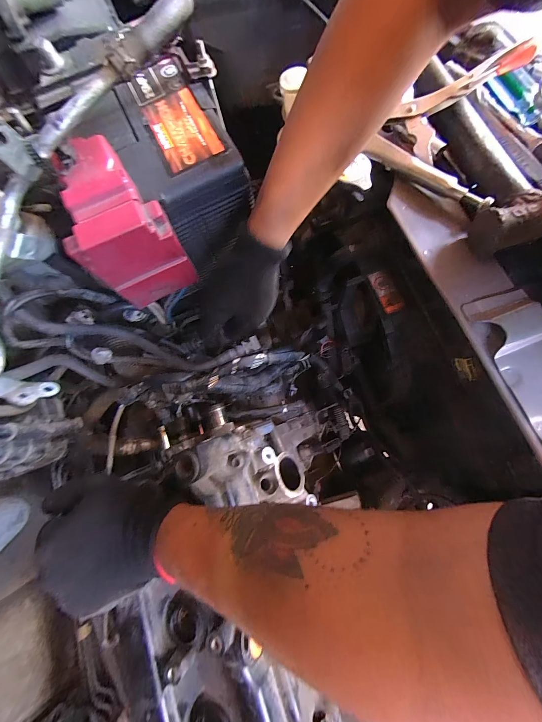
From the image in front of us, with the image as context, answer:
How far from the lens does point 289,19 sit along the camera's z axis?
389 mm

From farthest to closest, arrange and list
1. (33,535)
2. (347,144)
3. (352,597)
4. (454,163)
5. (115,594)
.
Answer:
(33,535) > (454,163) > (115,594) > (347,144) > (352,597)

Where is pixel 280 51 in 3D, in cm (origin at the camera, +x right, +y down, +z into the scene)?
(1.5, -47.1, 42.0)

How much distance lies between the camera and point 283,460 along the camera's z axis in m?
0.36

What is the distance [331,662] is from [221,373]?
27.6 cm

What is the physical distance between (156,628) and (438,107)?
0.60 metres

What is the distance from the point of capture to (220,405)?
41.9cm

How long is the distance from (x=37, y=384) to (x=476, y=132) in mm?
538

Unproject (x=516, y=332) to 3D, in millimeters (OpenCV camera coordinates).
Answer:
(223, -26, 257)

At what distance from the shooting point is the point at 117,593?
26.3cm

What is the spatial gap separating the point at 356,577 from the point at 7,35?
0.59 metres

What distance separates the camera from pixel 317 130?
21.7 cm

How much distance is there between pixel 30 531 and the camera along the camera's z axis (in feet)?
1.33

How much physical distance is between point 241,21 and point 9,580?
0.80 meters

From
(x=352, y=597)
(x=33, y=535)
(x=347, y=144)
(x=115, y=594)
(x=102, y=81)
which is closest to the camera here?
(x=352, y=597)

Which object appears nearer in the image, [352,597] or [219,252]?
[352,597]

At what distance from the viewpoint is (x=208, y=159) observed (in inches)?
10.37

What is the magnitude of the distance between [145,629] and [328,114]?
1.570ft

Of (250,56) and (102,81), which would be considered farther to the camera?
(250,56)

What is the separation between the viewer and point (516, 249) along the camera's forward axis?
0.915 feet

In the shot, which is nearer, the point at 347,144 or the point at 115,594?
the point at 347,144

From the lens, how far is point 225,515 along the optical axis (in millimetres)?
222

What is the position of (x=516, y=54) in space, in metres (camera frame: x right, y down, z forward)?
(0.243, -0.303, 0.268)
